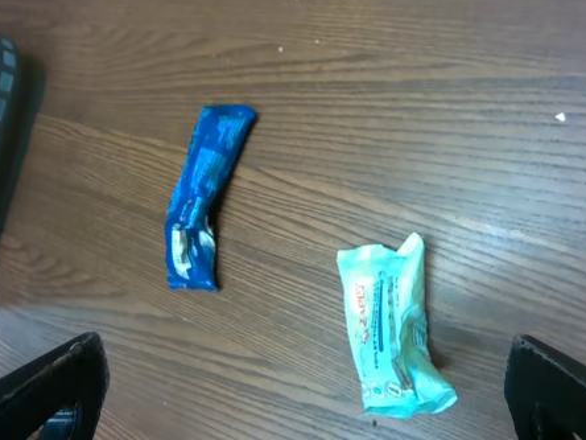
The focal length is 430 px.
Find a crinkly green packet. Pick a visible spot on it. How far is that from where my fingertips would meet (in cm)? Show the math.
Where the fingertips would meet: pixel (302, 357), depth: about 9.5 cm
Crinkly green packet: pixel (405, 389), depth: about 28.4 cm
Ahead = object depth - fingertip depth = 28.4 - 9.5 = 18.9 cm
Right of the fingertips: about 6.8 cm
Down from the fingertips: about 9.1 cm
Distance = sqrt(ahead^2 + right^2 + down^2) = sqrt(18.9^2 + 6.8^2 + 9.1^2) = 22.1 cm
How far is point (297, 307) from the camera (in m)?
0.372
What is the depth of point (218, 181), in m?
0.394
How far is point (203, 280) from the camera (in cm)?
39.0
